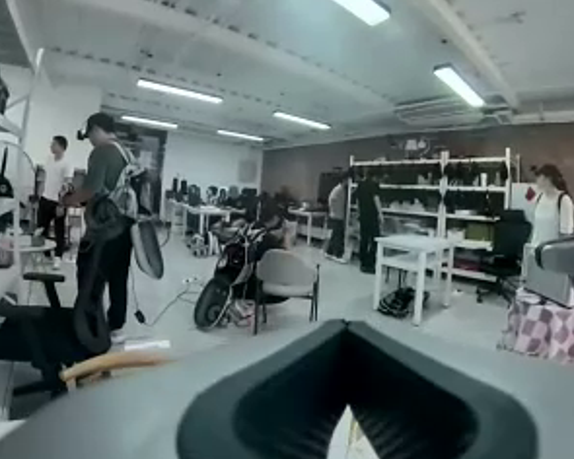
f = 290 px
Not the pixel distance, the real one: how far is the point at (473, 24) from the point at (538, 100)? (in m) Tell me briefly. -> ~2.18 m
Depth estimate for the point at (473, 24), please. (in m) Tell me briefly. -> 1.89 m from the camera.
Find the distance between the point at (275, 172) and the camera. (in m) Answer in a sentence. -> The camera is 5.59 m from the point at (275, 172).
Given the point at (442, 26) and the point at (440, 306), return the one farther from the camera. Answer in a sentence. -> The point at (440, 306) is more distant.
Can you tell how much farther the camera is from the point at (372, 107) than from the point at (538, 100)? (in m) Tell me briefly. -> 1.38 m, approximately.
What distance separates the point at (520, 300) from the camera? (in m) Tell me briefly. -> Close to 1.24 m.
